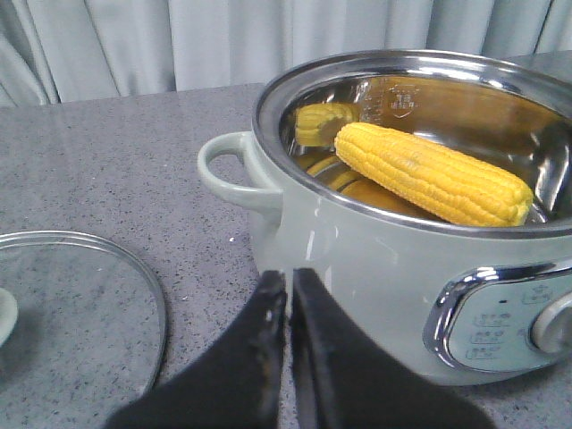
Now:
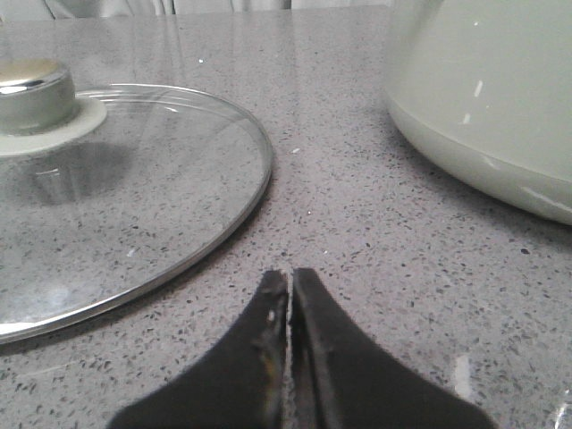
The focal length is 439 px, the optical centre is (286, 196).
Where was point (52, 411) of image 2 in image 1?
out of view
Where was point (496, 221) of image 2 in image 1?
hidden
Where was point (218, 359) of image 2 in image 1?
on the gripper
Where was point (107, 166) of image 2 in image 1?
[21, 340]
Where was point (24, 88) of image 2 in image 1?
out of view
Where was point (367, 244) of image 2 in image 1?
hidden
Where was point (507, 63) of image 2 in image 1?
hidden
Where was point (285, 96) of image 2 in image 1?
[175, 225]
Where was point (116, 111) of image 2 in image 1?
[19, 261]
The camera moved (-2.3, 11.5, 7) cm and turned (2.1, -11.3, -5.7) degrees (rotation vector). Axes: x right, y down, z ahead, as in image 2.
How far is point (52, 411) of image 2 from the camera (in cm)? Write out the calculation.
Same point in image 1: out of view, so can't triangulate
Depth by eye ≈ 14.2 cm
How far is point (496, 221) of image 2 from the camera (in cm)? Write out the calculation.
Same point in image 1: hidden, so can't triangulate
Depth by eye ≈ 21.2 cm
